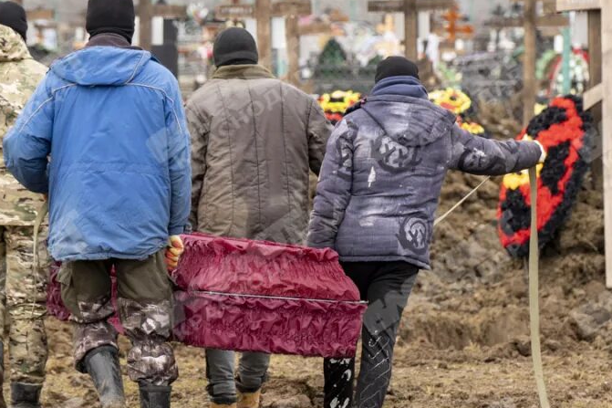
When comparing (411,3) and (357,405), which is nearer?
(357,405)

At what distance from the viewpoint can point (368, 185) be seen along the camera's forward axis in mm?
6563

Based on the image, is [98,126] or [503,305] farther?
[503,305]

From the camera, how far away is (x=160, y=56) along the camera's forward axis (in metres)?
19.0

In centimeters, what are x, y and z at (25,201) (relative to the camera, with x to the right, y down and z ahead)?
(-137, -1, 733)

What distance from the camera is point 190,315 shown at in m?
6.55

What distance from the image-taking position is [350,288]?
21.2 ft

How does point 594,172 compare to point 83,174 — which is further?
point 594,172

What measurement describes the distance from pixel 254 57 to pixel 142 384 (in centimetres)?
175

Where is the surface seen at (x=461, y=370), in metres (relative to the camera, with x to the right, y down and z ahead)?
(0.95, 1.02, 9.39)

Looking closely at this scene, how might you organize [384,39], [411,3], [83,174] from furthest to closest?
[384,39]
[411,3]
[83,174]

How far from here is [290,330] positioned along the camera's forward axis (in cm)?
643

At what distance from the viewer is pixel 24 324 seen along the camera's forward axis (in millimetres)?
7424

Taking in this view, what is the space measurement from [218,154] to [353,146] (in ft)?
2.81

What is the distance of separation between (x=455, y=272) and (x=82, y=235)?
20.4 feet

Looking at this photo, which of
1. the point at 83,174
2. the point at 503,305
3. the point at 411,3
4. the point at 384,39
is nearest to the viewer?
the point at 83,174

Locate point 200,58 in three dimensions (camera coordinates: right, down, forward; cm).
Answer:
(-235, -322, 3358)

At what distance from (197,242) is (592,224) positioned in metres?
5.23

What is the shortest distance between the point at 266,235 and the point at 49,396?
78.4 inches

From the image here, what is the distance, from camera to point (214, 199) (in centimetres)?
719

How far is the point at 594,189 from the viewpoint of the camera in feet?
37.6

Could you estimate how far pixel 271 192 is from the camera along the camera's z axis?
23.4 feet

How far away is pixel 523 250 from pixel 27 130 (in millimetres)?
5705
